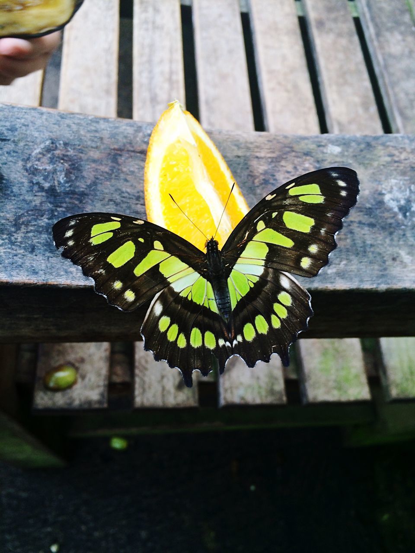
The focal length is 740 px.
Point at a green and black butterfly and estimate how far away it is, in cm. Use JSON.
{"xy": [217, 278], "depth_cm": 22.5}
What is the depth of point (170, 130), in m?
0.230
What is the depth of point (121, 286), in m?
0.214
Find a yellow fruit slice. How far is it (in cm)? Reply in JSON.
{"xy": [189, 180], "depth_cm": 22.4}
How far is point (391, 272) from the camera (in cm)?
23.9
